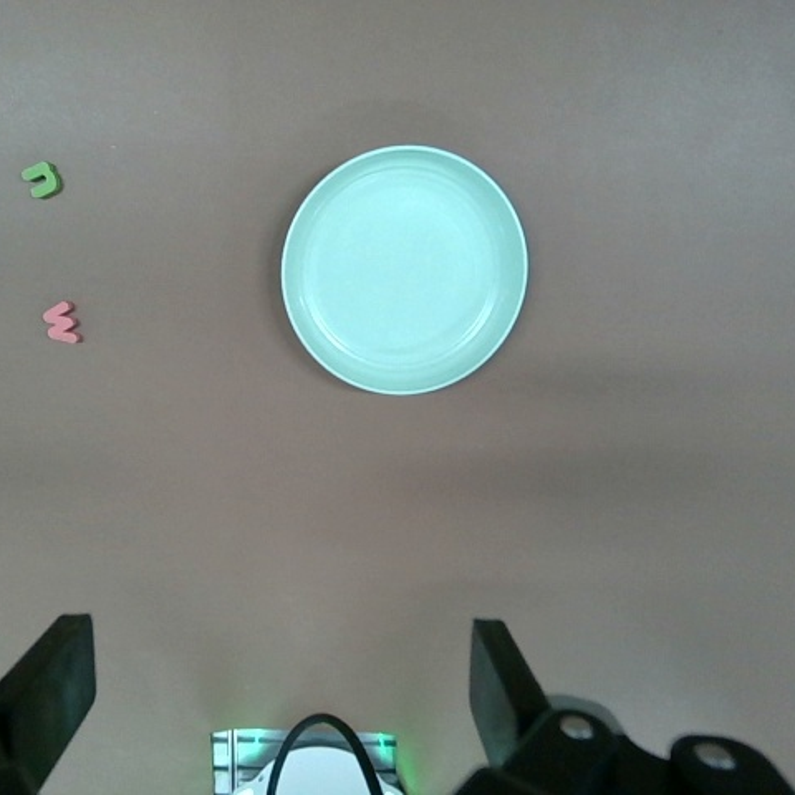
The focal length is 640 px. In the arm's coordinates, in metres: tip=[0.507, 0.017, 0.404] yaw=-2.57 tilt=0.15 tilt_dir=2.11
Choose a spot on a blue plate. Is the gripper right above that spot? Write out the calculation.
Blue plate: at (404, 257)
Where the gripper would land: (314, 350)
Offset right in the image ≈ 0.075 m
Offset up in the image ≈ 0.074 m
Image right, in the arm's axes = (cos(yaw), sin(yaw)) = (cos(-2.57), sin(-2.57)) = (-0.841, -0.541)
Image up, in the arm's axes = (-sin(yaw), cos(yaw)) = (0.541, -0.841)
Move = offset right · image right + offset up · image up = 0.075 · (-0.841, -0.541) + 0.074 · (0.541, -0.841) = (-0.023, -0.103) m
New position = tip + move = (0.507, 0.017) + (-0.023, -0.103) = (0.484, -0.086) m
Length of the move = √((-0.023)² + (-0.103)²) = 0.106 m
Lined up (within 0.02 m)? 0.106 ≥ 0.02, so no
